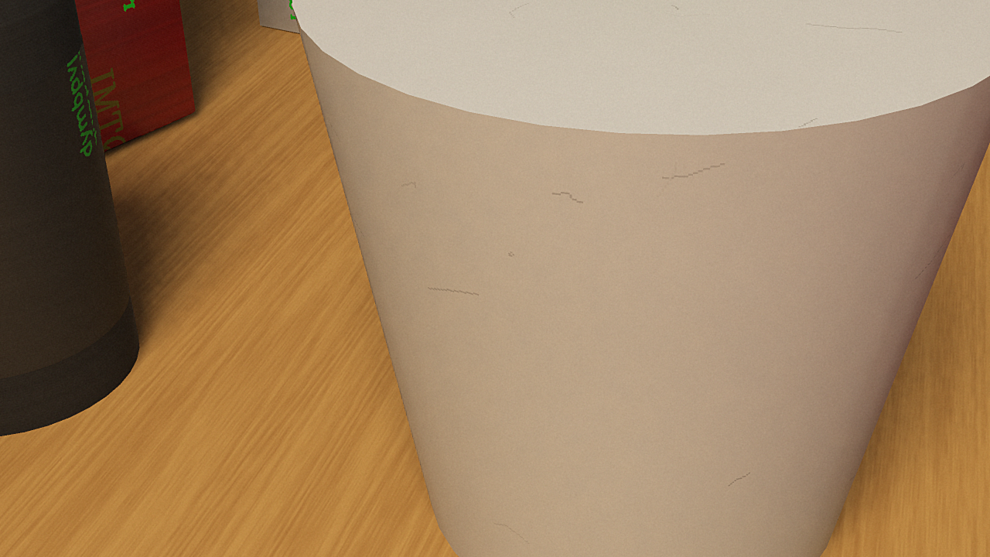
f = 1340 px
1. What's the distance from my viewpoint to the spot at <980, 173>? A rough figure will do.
389 millimeters
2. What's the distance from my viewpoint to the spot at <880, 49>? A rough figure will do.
193 millimeters
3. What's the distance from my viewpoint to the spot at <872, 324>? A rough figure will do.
205 millimeters
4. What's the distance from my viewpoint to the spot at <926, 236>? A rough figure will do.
200 millimeters
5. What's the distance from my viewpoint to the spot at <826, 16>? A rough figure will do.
204 millimeters
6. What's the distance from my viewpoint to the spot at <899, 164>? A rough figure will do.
182 millimeters
